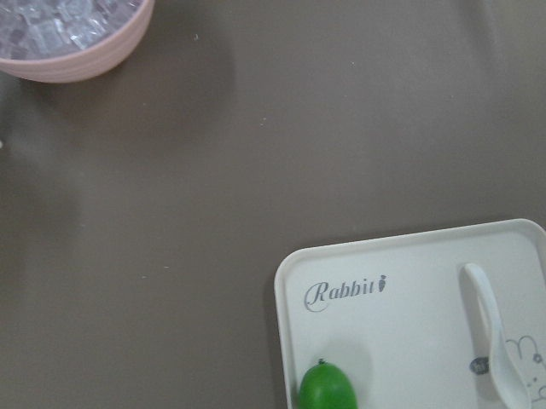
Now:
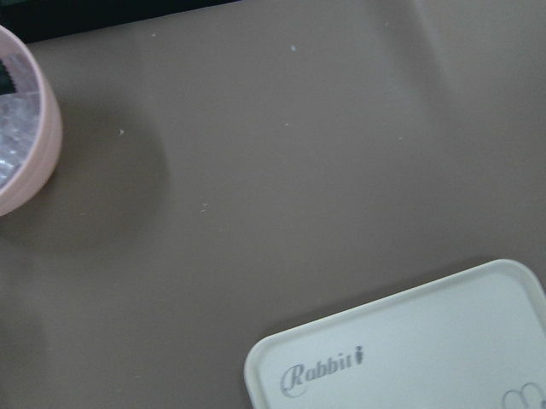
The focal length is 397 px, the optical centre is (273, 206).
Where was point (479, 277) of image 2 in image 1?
[497, 234]
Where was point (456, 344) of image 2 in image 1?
[470, 289]
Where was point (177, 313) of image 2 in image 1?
[218, 215]
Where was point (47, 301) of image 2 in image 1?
[91, 179]
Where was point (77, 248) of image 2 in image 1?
[129, 135]
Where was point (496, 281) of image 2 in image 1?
[511, 240]
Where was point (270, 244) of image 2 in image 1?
[314, 168]
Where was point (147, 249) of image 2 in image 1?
[197, 150]
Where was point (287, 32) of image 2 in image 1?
out of view
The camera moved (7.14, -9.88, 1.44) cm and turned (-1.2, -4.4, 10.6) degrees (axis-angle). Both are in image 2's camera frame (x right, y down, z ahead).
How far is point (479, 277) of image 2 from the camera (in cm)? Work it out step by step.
In image 1: (497, 234)
Lens distortion: small
With the camera's turn undone = (497, 234) rotated by (1.2, 4.4, -10.6) degrees = (540, 180)
Parallax in y = 180 − 277 = -97 px
Pixels from centre = 180 − 206 = -26 px
Depth = (focal length × move down − pixels from centre × move ahead) ÷ parallax = (397 × (-9.88) − (-26) × 1.44) ÷ (-97) = (-3922.36 − (-37.44)) ÷ (-97) = -3884.92 ÷ (-97) = 40.1 cm
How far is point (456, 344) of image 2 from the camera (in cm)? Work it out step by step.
In image 1: (470, 289)
Lens distortion: small
With the camera's turn undone = (470, 289) rotated by (1.2, 4.4, -10.6) degrees = (521, 242)
Parallax in y = 242 − 344 = -102 px
Pixels from centre = 242 − 206 = 36 px
Depth = (focal length × move down − pixels from centre × move ahead) ÷ parallax = (397 × (-9.88) − 36 × 1.44) ÷ (-102) = (-3922.36 − 51.84) ÷ (-102) = -3974.2 ÷ (-102) = 39.0 cm
